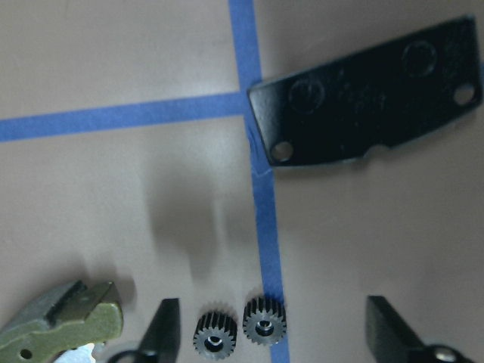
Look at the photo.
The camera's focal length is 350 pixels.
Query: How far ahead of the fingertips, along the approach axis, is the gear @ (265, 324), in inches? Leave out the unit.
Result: 0.6
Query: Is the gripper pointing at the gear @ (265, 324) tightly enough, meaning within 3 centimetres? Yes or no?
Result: Yes.
